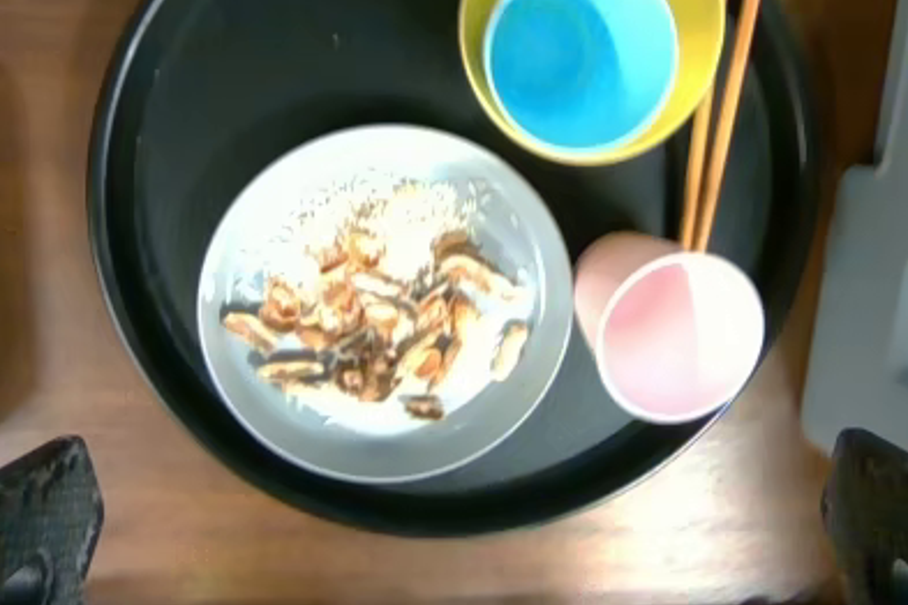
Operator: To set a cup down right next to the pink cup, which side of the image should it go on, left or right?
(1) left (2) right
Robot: (2)
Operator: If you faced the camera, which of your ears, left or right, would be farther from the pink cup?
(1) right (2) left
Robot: (1)
